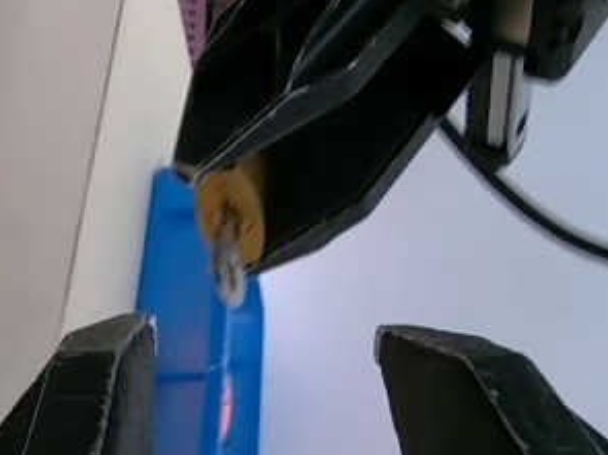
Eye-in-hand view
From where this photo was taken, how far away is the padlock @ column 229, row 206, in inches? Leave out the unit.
4.8
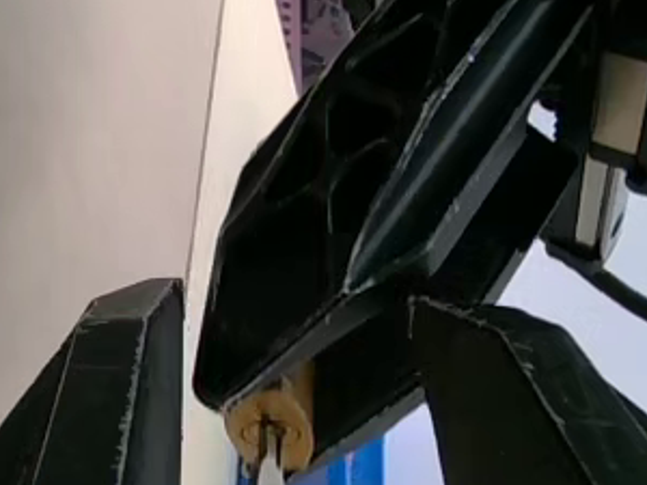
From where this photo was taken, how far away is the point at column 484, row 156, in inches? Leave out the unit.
4.0
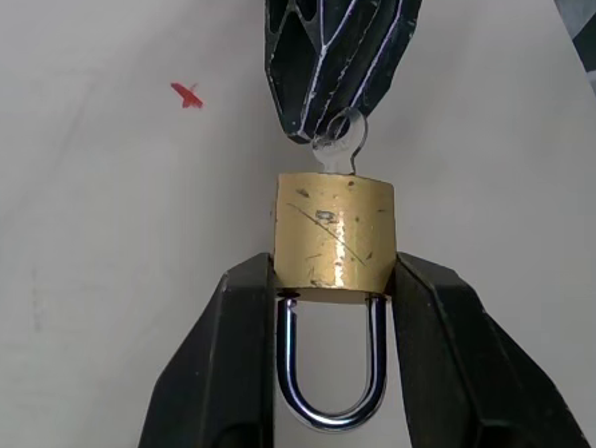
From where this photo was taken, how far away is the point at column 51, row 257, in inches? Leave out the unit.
6.3
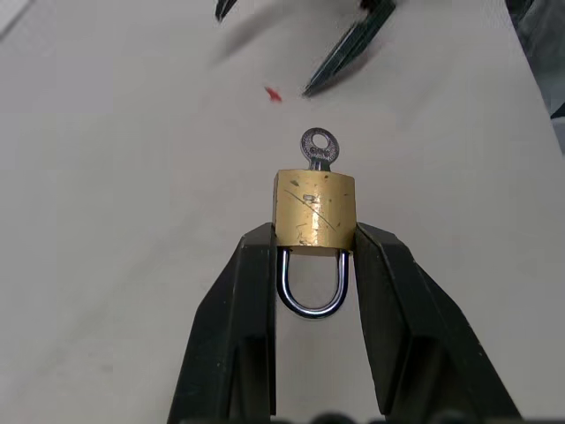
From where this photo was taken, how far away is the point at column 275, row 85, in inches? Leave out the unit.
8.5
